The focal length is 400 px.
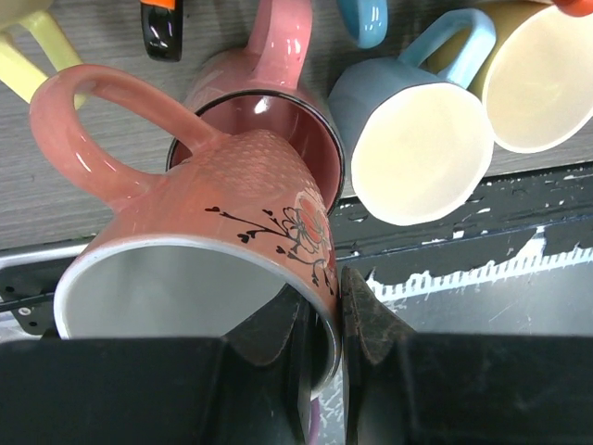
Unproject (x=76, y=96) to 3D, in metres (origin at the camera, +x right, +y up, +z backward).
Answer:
(-0.062, 0.036, -0.119)

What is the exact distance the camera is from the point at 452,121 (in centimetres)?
20.6

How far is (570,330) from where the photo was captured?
507 mm

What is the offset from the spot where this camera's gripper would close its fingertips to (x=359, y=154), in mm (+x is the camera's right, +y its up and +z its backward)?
(21, 54, -57)

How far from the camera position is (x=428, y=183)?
0.230 metres

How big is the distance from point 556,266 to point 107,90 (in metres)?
0.482

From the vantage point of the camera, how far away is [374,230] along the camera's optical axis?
0.372m

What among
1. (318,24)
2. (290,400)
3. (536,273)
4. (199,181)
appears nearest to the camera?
(290,400)

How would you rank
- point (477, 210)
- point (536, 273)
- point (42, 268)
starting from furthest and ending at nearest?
point (536, 273), point (477, 210), point (42, 268)

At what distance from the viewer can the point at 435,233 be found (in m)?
0.384

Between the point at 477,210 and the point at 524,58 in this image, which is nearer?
the point at 524,58

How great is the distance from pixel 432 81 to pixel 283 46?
0.075m

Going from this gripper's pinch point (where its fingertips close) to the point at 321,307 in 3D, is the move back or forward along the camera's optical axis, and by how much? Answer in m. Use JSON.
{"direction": "back", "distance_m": 0.041}

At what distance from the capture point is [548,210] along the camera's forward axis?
15.50 inches

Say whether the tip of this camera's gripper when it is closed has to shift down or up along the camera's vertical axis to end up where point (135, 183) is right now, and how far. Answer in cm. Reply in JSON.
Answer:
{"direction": "up", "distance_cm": 3.0}

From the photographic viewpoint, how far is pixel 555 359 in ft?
0.102

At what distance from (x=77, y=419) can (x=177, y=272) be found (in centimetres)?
13.0

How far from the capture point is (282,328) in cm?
8.6

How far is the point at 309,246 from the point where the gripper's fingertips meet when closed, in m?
0.033

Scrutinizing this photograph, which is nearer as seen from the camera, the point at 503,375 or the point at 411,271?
the point at 503,375

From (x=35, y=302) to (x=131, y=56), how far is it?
22.2 cm

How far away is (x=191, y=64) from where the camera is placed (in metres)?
0.277

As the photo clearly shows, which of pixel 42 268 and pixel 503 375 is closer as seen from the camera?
pixel 503 375

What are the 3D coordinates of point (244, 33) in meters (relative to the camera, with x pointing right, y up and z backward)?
(-0.034, 0.125, -0.270)

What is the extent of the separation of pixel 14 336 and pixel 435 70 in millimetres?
410

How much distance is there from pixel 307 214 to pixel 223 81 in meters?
0.085

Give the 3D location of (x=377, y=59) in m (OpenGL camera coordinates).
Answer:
(0.052, 0.103, -0.250)
